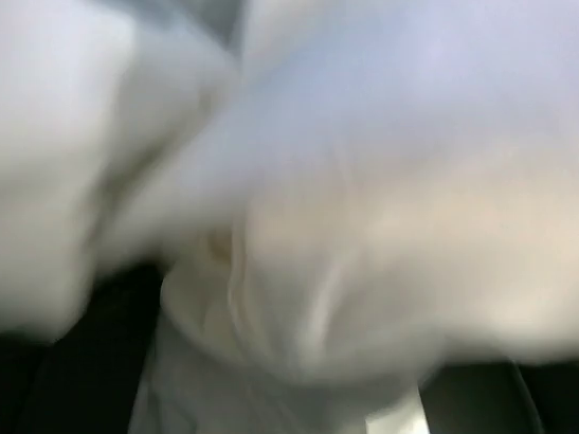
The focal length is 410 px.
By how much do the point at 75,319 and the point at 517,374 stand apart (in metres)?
0.09

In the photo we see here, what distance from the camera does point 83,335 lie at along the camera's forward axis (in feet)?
0.31

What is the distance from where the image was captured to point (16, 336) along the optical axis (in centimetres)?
8.2

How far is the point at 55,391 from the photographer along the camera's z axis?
82 mm

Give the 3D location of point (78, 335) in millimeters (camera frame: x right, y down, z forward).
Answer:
(-48, 27, 92)

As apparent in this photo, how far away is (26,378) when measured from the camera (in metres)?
0.07

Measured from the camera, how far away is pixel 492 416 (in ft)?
0.28

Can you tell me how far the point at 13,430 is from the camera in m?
0.07

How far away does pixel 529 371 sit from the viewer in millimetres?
74

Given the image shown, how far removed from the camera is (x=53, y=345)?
83 millimetres

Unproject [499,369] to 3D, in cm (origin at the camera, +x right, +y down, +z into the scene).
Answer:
(4.3, 3.1, 8.3)

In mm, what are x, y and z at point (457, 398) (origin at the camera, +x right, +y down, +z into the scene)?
(42, 45, 102)

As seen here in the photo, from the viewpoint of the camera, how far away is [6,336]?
8.2 centimetres
